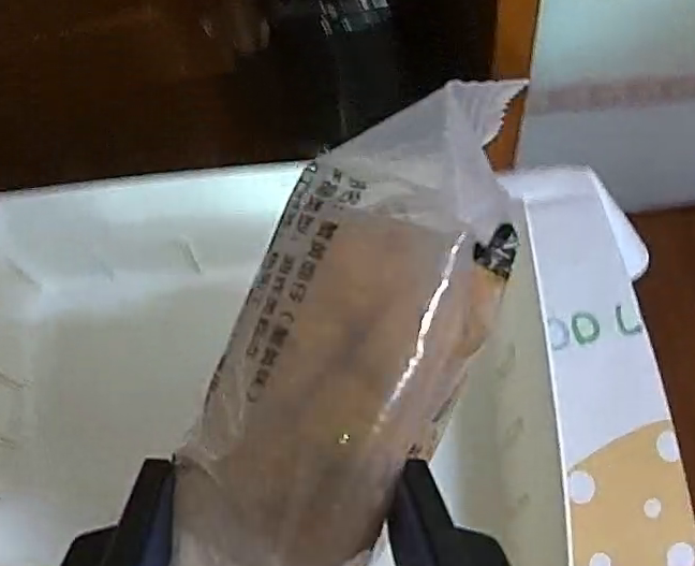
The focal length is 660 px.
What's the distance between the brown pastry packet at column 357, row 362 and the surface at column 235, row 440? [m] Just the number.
0.025
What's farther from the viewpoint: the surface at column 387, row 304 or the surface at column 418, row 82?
surface at column 418, row 82
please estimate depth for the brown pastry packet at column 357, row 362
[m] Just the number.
0.100
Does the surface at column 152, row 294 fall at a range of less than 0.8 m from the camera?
Yes.
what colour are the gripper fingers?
black
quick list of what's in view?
wrapped food packet, gripper fingers, white tray, dark brown surface
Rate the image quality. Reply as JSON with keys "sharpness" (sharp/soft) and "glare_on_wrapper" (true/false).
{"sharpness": "soft", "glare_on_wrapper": true}
